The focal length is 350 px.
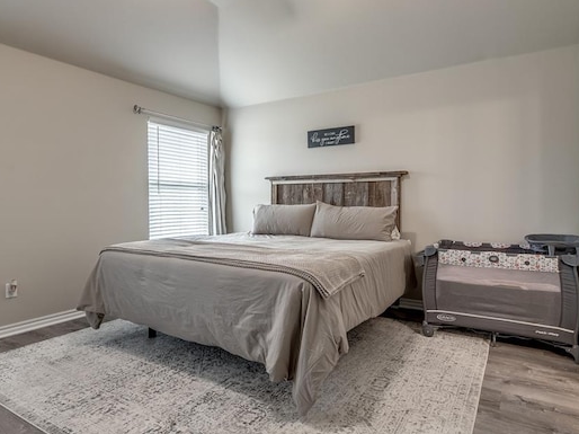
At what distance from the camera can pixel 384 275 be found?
260 cm

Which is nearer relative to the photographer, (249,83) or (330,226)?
(330,226)

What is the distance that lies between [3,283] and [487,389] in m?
3.59

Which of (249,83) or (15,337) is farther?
(249,83)

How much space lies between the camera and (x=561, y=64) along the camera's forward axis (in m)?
2.81

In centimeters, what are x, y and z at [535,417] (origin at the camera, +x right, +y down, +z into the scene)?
(118, 96, 161)

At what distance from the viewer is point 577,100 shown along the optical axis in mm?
2739

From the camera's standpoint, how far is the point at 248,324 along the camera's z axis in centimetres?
188

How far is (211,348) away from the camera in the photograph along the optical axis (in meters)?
2.54

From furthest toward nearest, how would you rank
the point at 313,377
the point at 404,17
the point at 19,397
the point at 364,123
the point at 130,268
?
the point at 364,123, the point at 404,17, the point at 130,268, the point at 19,397, the point at 313,377

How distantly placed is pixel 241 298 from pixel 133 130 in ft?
9.08

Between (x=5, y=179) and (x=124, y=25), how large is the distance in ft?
5.40

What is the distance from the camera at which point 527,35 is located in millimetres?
2797

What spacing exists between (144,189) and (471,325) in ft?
11.5

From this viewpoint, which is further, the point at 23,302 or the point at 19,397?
the point at 23,302

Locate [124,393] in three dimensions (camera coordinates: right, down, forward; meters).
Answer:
(-0.90, 0.97, 1.94)

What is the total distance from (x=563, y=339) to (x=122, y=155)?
13.6 feet

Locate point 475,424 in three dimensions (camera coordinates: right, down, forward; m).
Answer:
(0.87, 0.96, 1.57)

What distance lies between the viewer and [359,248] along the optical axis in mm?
2646

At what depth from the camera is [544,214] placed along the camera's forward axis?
2871mm

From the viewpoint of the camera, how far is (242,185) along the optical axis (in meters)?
4.78

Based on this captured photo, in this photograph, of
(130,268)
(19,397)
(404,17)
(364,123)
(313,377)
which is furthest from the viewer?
(364,123)

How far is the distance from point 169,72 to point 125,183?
1.29 m
